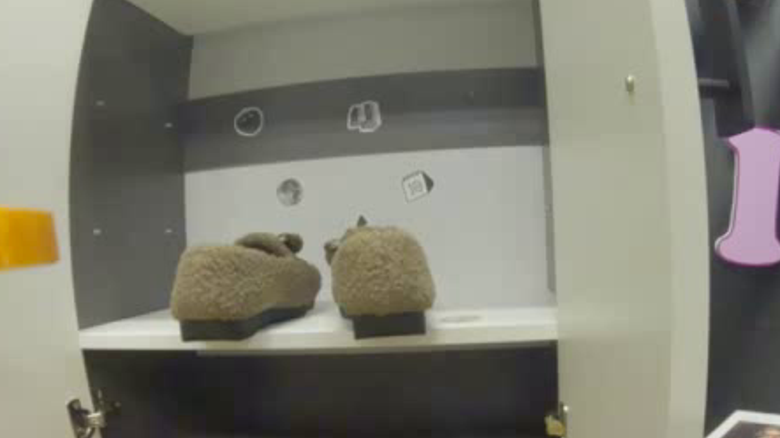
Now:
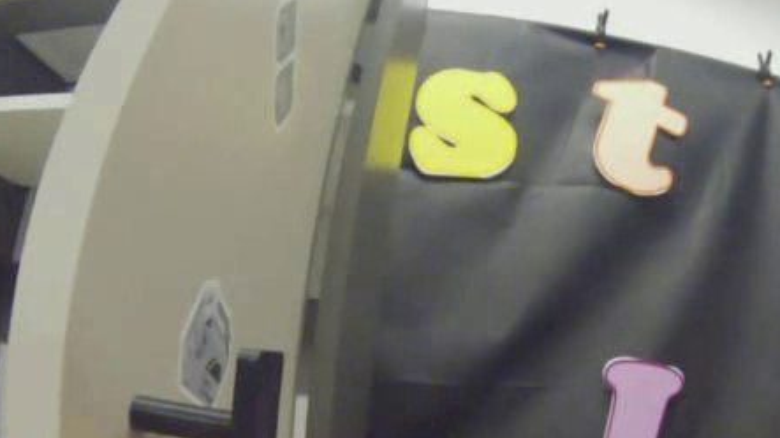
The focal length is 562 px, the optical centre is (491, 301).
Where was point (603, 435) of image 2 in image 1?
[733, 194]
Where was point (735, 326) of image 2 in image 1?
out of view
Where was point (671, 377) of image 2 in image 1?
out of view
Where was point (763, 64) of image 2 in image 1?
out of view
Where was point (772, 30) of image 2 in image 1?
out of view
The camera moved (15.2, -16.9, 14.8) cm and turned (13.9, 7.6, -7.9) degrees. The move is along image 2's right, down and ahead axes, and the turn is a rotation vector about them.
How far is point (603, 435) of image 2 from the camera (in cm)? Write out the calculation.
In image 1: (733, 194)
Lens distortion: too large to triangulate
Depth ≈ 87.9 cm
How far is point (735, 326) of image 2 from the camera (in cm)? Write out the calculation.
In image 1: out of view, so can't triangulate
Depth ≈ 90.8 cm
